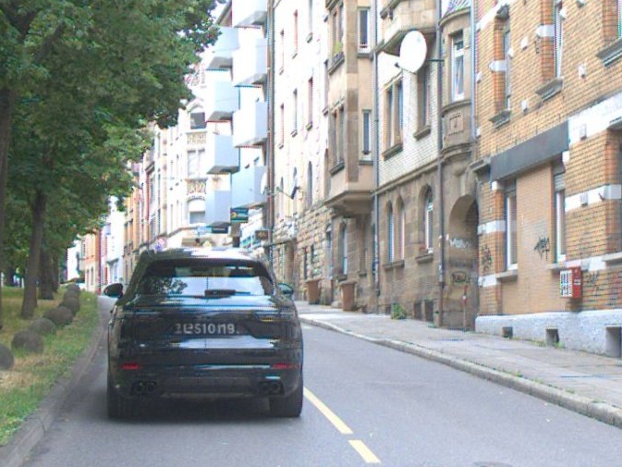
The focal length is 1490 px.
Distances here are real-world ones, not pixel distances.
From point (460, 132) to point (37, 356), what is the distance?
1489 cm

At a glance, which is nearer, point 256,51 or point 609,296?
point 609,296

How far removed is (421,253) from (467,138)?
224 inches

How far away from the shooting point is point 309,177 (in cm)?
6045

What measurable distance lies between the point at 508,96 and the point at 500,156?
4.36 feet

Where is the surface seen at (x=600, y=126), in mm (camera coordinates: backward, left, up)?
(-24733, -4777, 1679)

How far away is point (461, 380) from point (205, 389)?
7699mm

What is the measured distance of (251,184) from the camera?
2792 inches

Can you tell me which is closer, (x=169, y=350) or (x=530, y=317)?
(x=169, y=350)

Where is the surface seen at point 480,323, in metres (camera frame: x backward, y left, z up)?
(-32.88, -3.73, -1.88)

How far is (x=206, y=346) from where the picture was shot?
1387cm

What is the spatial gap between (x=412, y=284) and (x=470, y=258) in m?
4.57

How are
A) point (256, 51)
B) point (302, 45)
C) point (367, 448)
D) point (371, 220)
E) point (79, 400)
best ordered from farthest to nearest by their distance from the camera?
1. point (256, 51)
2. point (302, 45)
3. point (371, 220)
4. point (79, 400)
5. point (367, 448)

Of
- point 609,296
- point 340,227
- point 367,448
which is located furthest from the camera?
point 340,227

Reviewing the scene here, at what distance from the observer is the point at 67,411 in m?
15.9

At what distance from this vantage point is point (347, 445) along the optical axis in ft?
42.4

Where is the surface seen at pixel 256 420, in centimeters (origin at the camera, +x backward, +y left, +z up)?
(-1500, 55, -179)

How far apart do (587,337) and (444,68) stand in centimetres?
1269

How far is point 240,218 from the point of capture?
7735 centimetres

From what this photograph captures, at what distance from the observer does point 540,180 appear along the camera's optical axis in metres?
29.0

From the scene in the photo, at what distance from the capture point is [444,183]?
3661 cm

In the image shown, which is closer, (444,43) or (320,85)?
(444,43)

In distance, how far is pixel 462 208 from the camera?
3585 cm
